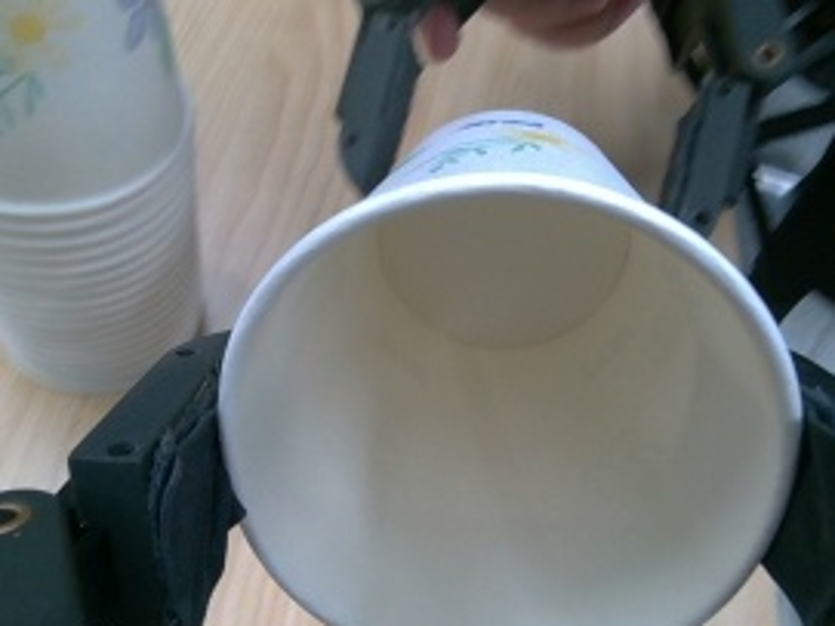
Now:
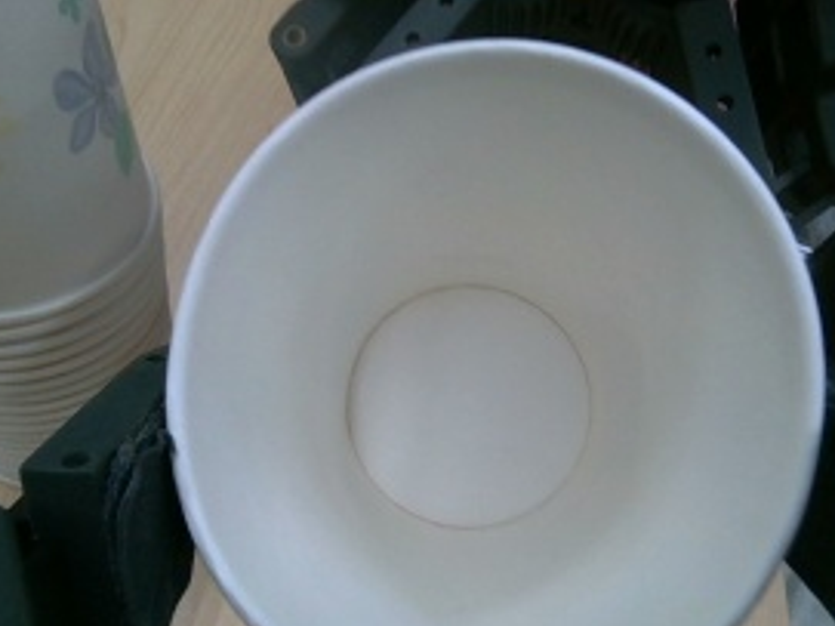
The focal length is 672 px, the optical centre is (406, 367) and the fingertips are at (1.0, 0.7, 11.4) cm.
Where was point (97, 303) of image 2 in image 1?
[142, 198]
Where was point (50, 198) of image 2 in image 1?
[108, 94]
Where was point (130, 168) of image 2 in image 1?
[171, 66]
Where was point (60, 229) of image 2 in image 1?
[114, 124]
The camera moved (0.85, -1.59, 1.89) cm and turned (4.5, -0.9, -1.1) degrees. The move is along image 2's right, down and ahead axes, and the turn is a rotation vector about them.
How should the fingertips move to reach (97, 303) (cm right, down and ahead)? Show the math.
In image 1: (142, 198)
Lens distortion: small
Corrected for the turn = (142, 198) rotated by (-4.5, 0.9, 1.1) degrees = (161, 249)
Shift in x = 161 − 97 = 64 px
Pixels from centre = 161 − 406 = -245 px
Depth = (focal length × move right − pixels from centre × move ahead) / shift = (672 × 0.85 − (-245) × 1.89) / 64 = (571.2 − (-463.05)) / 64 = 1034.25 / 64 = 16.2 cm
Right of the camera = (x − centre x) × depth / focal length = (97 − 406) × 16.2 / 672 = -7.4 cm
Down from the camera = (y − centre y) × depth / focal length = (303 − 367) × 16.2 / 672 = -1.5 cm
Offset = (right, down, depth) − fingertips = (-7.4, -1.5, 16.2) − (1.0, 0.7, 11.4) = (-8.4, -2.2, 4.8) cm
If I closed now, would that point be between the fingertips? no
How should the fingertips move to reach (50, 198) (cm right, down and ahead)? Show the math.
In image 1: (108, 94)
Lens distortion: small
Corrected for the turn = (108, 94) rotated by (-4.5, 0.9, 1.1) degrees = (133, 150)
Shift in x = 133 − 50 = 83 px
Pixels from centre = 133 − 406 = -273 px
Depth = (focal length × move right − pixels from centre × move ahead) / shift = (672 × 0.85 − (-273) × 1.89) / 83 = (571.2 − (-515.97)) / 83 = 1087.17 / 83 = 13.1 cm
Right of the camera = (x − centre x) × depth / focal length = (50 − 406) × 13.1 / 672 = -6.9 cm
Down from the camera = (y − centre y) × depth / focal length = (198 − 367) × 13.1 / 672 = -3.3 cm
Offset = (right, down, depth) − fingertips = (-6.9, -3.3, 13.1) − (1.0, 0.7, 11.4) = (-7.9, -4.0, 1.7) cm
If I closed now, would that point be between the fingertips? no
